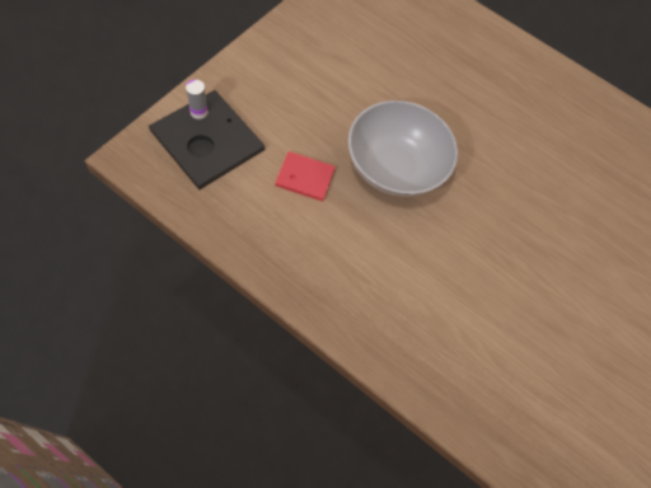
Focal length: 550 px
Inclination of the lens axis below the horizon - 65°
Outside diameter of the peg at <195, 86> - 2 cm
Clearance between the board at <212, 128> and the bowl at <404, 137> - 11 cm
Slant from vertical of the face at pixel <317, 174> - 90°
